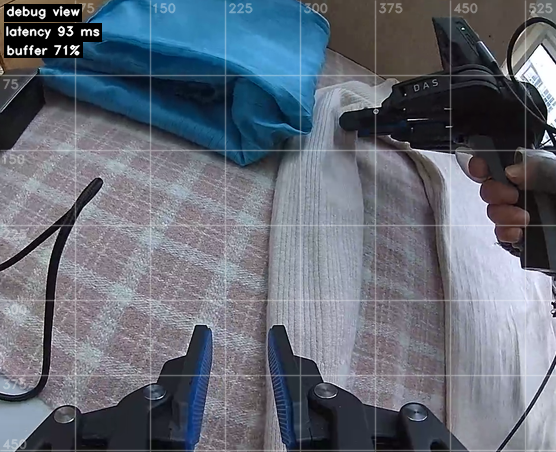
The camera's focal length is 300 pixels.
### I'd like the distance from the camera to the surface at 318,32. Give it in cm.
37 centimetres.

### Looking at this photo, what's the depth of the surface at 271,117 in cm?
23 centimetres.

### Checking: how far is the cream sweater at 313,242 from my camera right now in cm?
22 centimetres.

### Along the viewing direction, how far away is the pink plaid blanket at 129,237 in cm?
19 centimetres.

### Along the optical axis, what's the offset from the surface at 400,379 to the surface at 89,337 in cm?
-6 centimetres.

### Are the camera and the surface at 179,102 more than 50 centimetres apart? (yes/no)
No.

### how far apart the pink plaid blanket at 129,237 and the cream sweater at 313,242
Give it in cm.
13 centimetres.

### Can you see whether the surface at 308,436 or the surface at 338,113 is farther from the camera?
The surface at 338,113.

